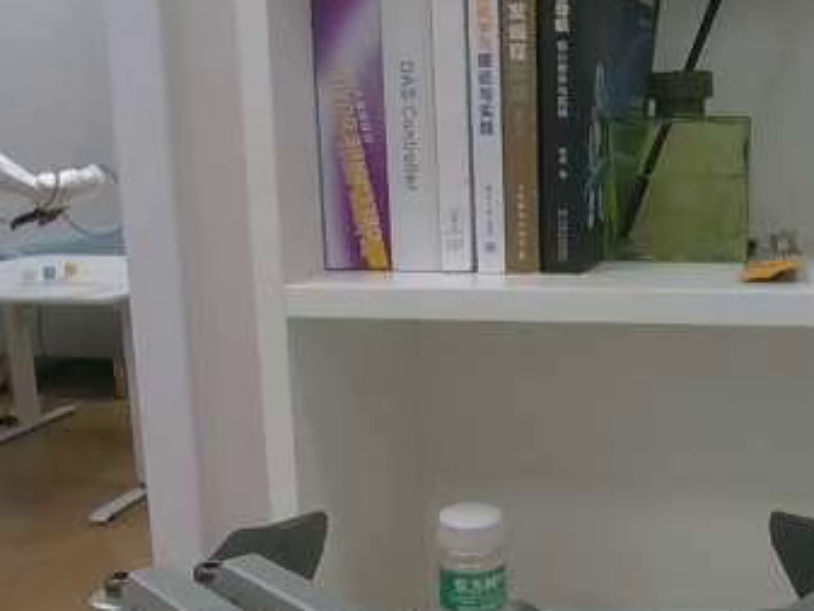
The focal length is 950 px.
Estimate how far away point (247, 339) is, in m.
0.818
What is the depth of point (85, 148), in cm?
493.6
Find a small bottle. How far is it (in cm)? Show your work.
Location: (474, 563)
Edge pixels: (440, 557), (506, 557)
Size in pixels = 506 − 440 = 66 px
Real size ≈ 3.9 cm
Depth = focal length × real size ÷ size in pixels = 950 × 3.9 ÷ 66 = 56.1 cm
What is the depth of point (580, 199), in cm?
54.6
